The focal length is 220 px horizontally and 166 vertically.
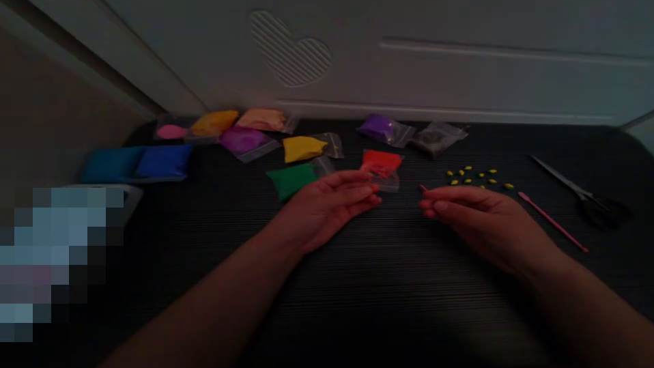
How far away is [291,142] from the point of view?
1.019 feet

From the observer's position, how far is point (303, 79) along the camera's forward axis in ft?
0.91

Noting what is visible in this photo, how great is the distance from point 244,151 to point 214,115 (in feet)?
0.25

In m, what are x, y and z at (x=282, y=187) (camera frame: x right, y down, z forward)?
(-0.049, 0.005, 0.273)

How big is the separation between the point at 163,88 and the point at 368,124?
0.886 feet

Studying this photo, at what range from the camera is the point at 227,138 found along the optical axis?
0.33 metres

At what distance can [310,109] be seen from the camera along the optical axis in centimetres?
33.1

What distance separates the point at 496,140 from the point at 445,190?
0.21m

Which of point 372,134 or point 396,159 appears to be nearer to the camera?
point 396,159

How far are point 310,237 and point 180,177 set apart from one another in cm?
18.7

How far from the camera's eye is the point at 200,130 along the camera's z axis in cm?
31.3

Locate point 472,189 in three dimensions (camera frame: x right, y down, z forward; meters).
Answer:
(0.123, 0.007, 0.163)

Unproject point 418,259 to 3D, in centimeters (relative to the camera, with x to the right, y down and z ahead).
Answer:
(10.5, 11.6, 23.6)

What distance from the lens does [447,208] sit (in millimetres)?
165

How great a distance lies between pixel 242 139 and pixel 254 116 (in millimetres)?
45

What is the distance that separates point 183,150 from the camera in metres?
0.32

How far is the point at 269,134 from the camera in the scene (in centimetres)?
32.6

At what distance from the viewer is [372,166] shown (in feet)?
0.89

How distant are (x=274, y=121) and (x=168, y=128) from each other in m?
0.14
